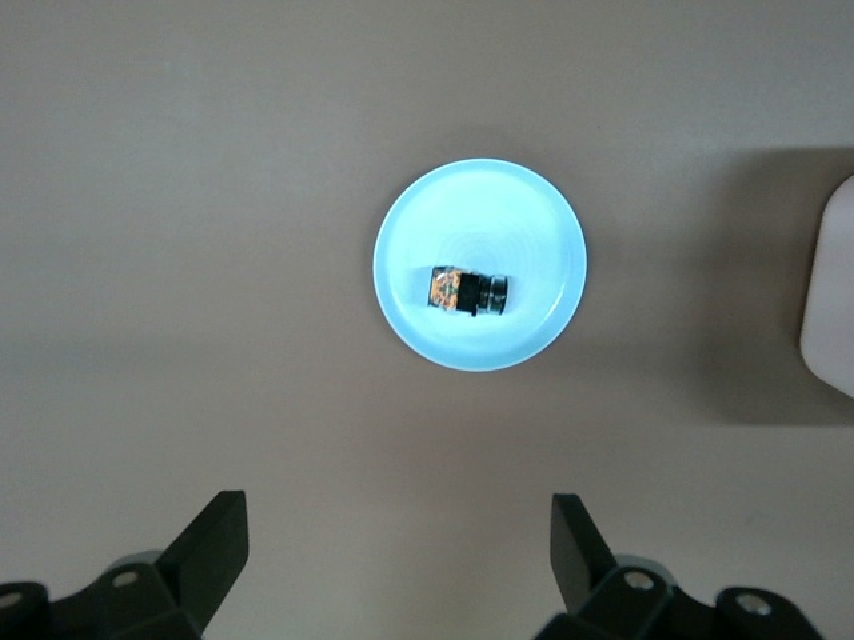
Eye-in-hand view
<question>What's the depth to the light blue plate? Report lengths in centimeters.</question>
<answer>45.4 cm.</answer>
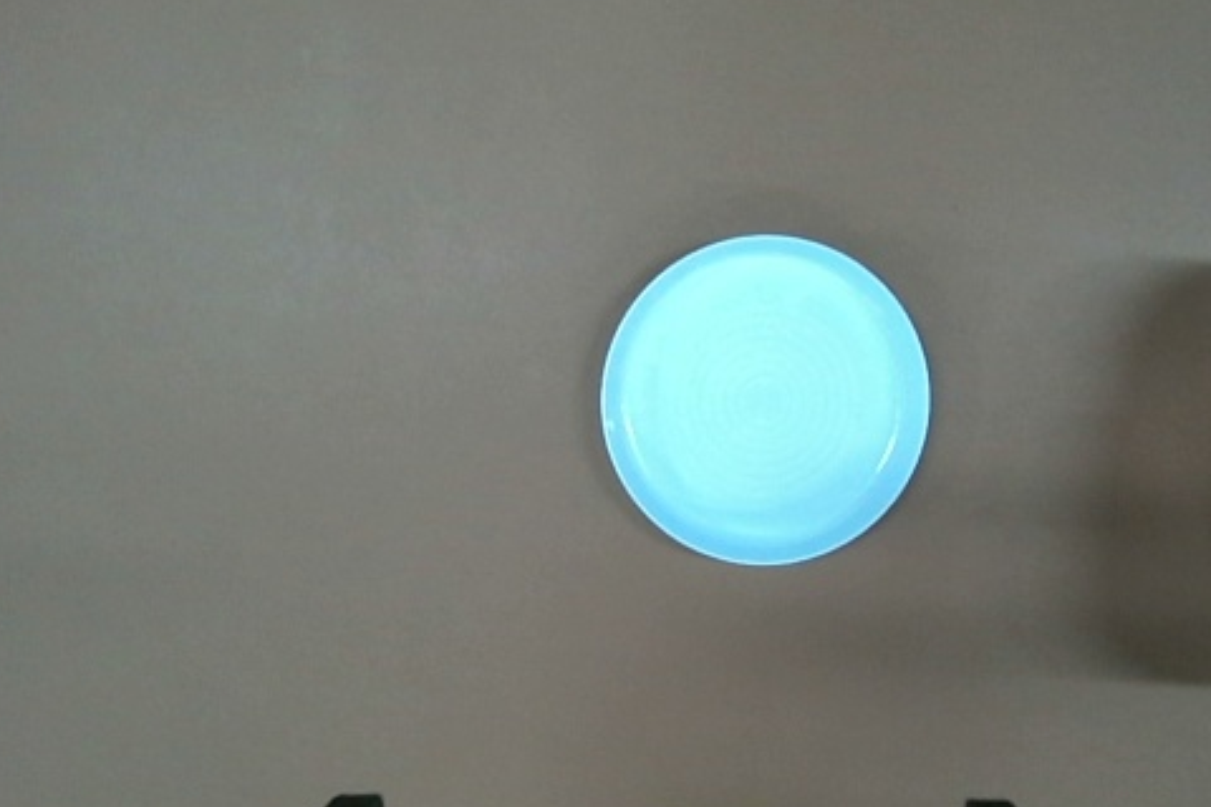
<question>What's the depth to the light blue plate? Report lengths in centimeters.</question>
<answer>56.3 cm.</answer>
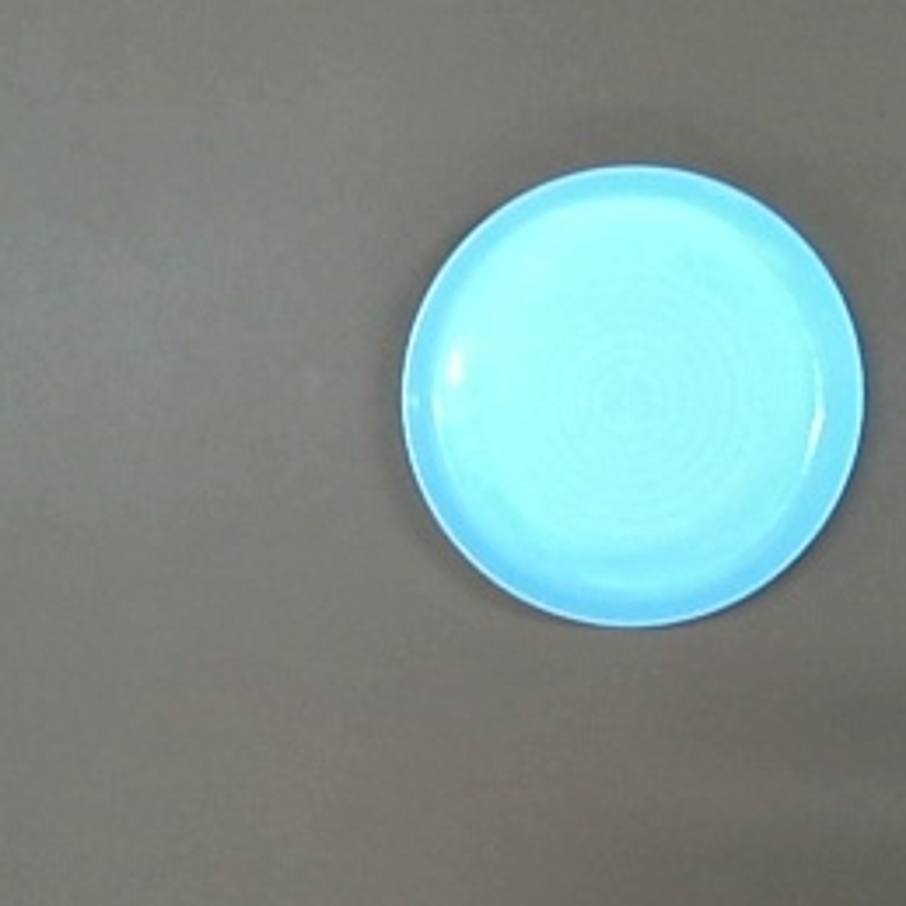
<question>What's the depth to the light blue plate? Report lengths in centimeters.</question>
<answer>56.0 cm.</answer>
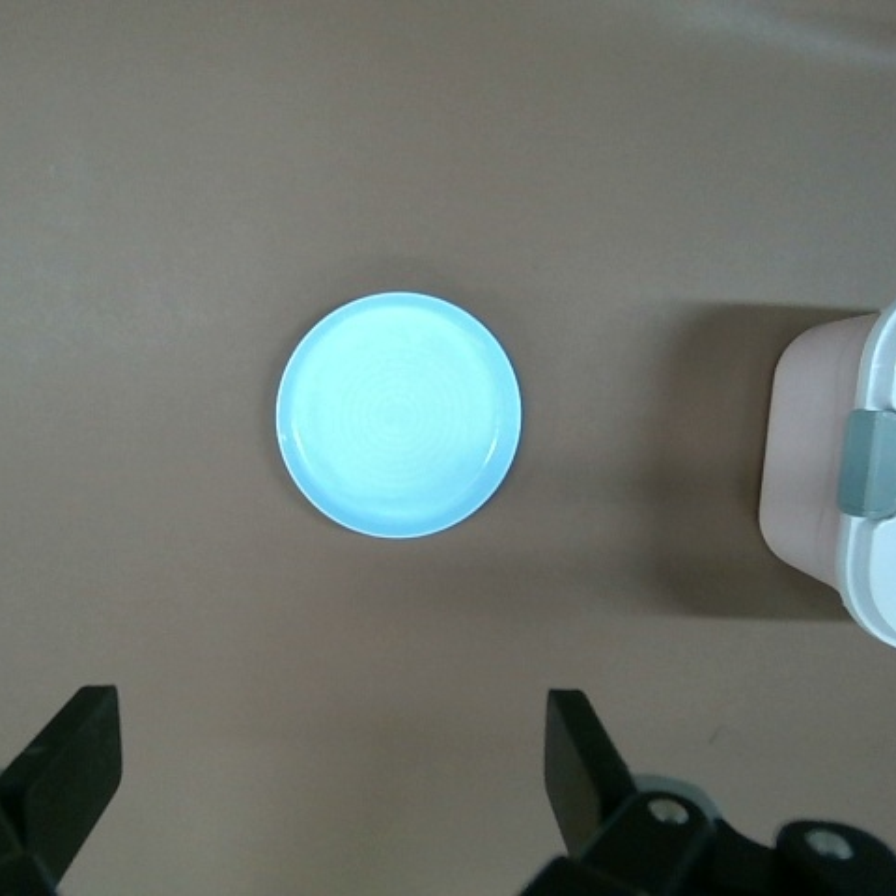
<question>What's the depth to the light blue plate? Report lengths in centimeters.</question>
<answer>55.9 cm.</answer>
